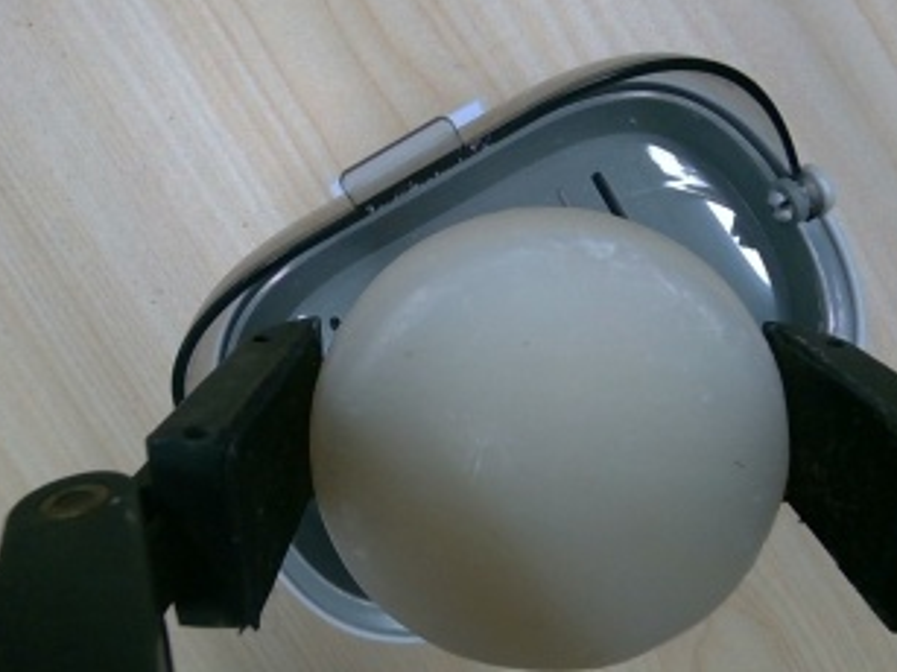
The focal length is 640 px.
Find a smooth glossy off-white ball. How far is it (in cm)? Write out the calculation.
Position in the image: (550, 410)
Edge pixels: (314, 438), (787, 438)
Apparent span = 787 − 314 = 473 px
Actual span ≈ 5.9 cm
Distance from the camera = focal length × actual span ÷ apparent span = 640 × 5.9 ÷ 473 = 8.0 cm
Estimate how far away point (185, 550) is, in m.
0.067
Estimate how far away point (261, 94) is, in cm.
16.7
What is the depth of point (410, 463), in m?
0.076
